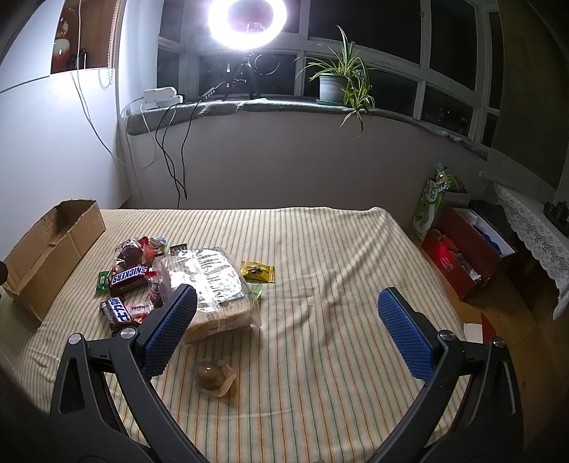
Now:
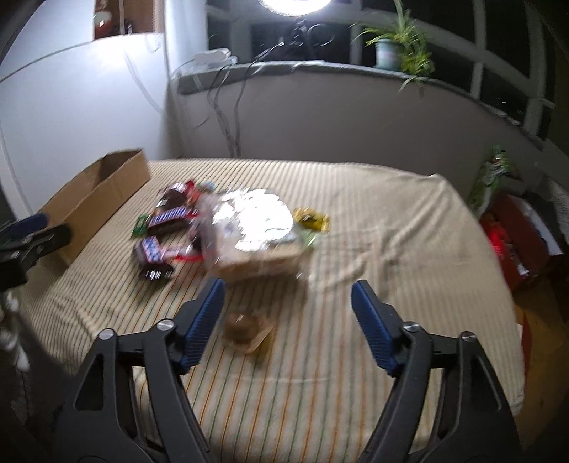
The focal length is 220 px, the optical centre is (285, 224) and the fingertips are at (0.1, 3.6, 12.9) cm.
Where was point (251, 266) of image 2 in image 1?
[211, 325]
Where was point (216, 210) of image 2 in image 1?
[173, 272]
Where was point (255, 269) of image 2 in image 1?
[214, 327]
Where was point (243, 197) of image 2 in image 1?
[195, 257]
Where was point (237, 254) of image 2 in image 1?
[197, 316]
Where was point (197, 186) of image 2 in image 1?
[151, 240]
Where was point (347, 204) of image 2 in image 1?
[290, 251]
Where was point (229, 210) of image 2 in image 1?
[184, 272]
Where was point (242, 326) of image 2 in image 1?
[210, 375]
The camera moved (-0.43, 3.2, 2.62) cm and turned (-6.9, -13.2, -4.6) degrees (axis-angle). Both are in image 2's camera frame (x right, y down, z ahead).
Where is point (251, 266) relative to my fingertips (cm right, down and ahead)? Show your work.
Same point in image 1: (211, 325)
Lens distortion: too large to triangulate
Depth by eye ≈ 16.9 cm
Right of the camera = (x − centre x) × depth ÷ focal length = (251 − 285) × 16.9 ÷ 220 = -2.6 cm
Down from the camera = (y − centre y) × depth ÷ focal length = (266 − 224) × 16.9 ÷ 220 = 3.2 cm
Offset = (right, down, depth) − fingertips = (-2.6, 3.2, 16.9) − (0.1, 3.6, 12.9) = (-2.7, -0.4, 4.0) cm
Would closing now pinch that exact spot? no
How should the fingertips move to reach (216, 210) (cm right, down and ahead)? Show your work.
Same point in image 1: (173, 272)
Lens distortion: too large to triangulate
Depth by eye ≈ 20.9 cm
Right of the camera ≈ -6.7 cm
Down from the camera ≈ -1.4 cm
Offset = (right, down, depth) − fingertips = (-6.7, -1.4, 20.9) − (0.1, 3.6, 12.9) = (-6.8, -5.0, 8.0) cm
Would closing now pinch that exact spot? no
